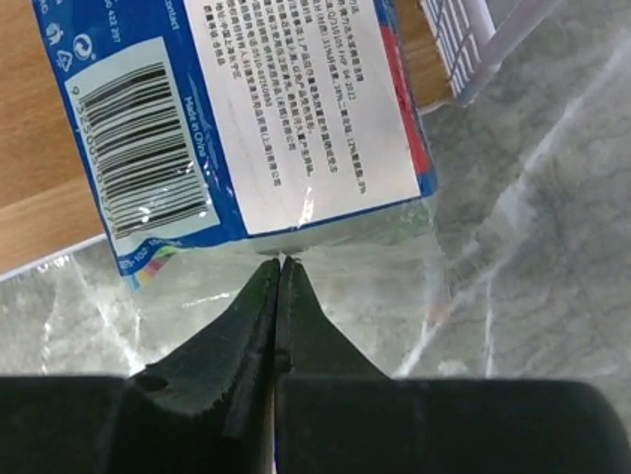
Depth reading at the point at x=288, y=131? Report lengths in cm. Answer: 11.6 cm.
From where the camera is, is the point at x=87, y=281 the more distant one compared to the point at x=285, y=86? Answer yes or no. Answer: Yes.
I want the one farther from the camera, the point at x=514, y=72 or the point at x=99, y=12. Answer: The point at x=514, y=72.
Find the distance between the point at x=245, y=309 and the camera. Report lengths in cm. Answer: 10.9 cm.
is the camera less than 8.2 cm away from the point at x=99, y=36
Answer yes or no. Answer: No.
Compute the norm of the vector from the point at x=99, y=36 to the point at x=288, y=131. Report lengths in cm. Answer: 4.3 cm.
